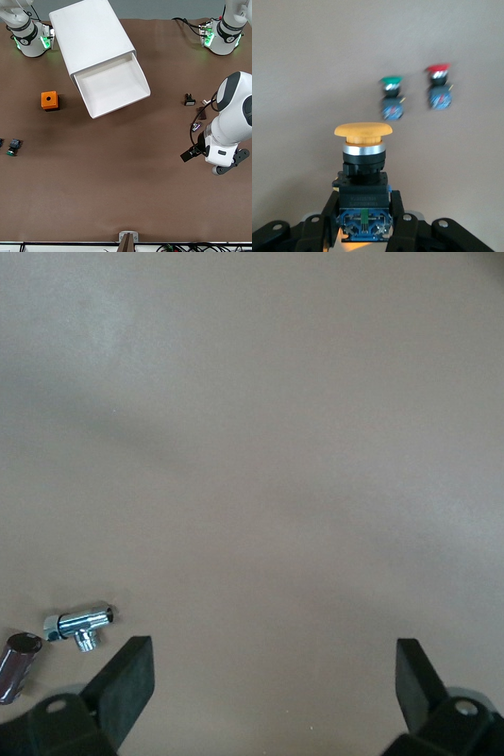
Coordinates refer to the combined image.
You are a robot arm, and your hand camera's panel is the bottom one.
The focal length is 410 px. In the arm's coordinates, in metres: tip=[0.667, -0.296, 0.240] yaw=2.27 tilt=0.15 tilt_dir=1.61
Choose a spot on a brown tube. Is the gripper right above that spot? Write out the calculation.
Brown tube: at (11, 668)
Where the gripper would land: (260, 526)
Offset right in the picture ≈ -0.236 m
Offset up in the picture ≈ -0.122 m
Picture right, in the arm's axes = (cos(yaw), sin(yaw)) = (cos(2.27), sin(2.27)) = (-0.644, 0.765)
Picture up, in the arm's axes = (-sin(yaw), cos(yaw)) = (-0.765, -0.644)
Move = offset right × picture right + offset up × picture up = -0.236 × (-0.644, 0.765) + (-0.122) × (-0.765, -0.644) = (0.245, -0.102) m
Goal = tip + move = (0.667, -0.296) + (0.245, -0.102) = (0.912, -0.398) m
Distance to move = √(0.245² + (-0.102)²) = 0.265 m
Lined up (within 0.02 m)? 0.265 ≥ 0.02, so no
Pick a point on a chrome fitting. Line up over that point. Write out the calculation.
Chrome fitting: at (81, 622)
Where the gripper would land: (260, 526)
Offset right in the picture ≈ -0.170 m
Offset up in the picture ≈ -0.083 m
Picture right, in the arm's axes = (cos(yaw), sin(yaw)) = (cos(2.27), sin(2.27)) = (-0.644, 0.765)
Picture up, in the arm's axes = (-sin(yaw), cos(yaw)) = (-0.765, -0.644)
Move = offset right × picture right + offset up × picture up = -0.170 × (-0.644, 0.765) + (-0.083) × (-0.765, -0.644) = (0.173, -0.077) m
Goal = tip + move = (0.667, -0.296) + (0.173, -0.077) = (0.840, -0.373) m
Distance to move = √(0.173² + (-0.077)²) = 0.189 m
Already lined up (within 0.02 m)? 0.189 ≥ 0.02, so no
